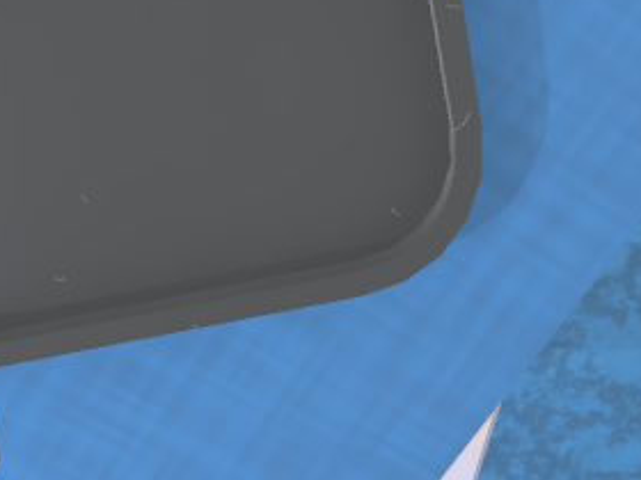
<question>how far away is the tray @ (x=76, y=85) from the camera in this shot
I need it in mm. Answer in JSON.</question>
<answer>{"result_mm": 252}</answer>
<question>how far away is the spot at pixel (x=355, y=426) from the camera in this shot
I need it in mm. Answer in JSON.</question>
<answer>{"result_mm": 288}</answer>
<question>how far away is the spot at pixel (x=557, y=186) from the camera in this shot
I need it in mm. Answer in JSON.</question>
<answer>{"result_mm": 262}</answer>
